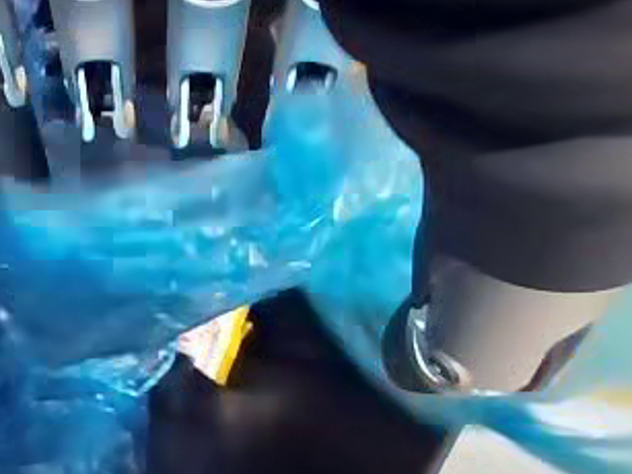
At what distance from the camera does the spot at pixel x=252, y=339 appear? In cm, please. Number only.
46.9
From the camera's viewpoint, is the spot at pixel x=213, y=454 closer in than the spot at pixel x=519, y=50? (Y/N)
N
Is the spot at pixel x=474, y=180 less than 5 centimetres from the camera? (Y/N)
N
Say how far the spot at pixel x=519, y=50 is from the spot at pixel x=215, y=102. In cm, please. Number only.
8.7
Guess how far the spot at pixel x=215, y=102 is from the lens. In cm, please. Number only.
14.1
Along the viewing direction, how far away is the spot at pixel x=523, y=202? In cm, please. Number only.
8.1
